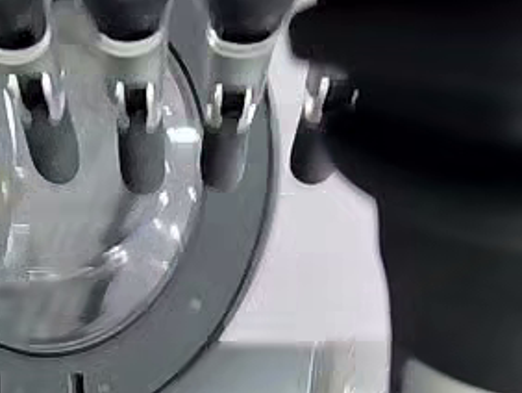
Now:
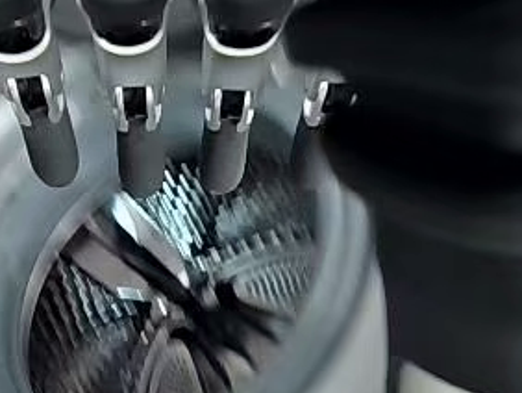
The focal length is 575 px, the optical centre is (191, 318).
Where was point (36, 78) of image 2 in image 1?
on the gripper
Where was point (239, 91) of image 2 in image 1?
on the gripper
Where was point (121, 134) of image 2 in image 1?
on the gripper
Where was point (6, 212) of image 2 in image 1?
out of view
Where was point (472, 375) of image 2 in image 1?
on the gripper
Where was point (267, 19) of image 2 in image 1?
on the gripper
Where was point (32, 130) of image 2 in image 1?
on the gripper
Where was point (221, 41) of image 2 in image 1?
on the gripper
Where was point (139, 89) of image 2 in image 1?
on the gripper
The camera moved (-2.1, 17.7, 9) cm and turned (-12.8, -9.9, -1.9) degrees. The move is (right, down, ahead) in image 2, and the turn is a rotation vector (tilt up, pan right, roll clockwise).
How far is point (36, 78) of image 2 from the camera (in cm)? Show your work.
In image 1: it moves with the camera, so can't triangulate
Depth by eye: about 14.2 cm
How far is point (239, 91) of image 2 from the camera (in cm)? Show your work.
In image 1: it moves with the camera, so can't triangulate
Depth by eye: about 15.6 cm
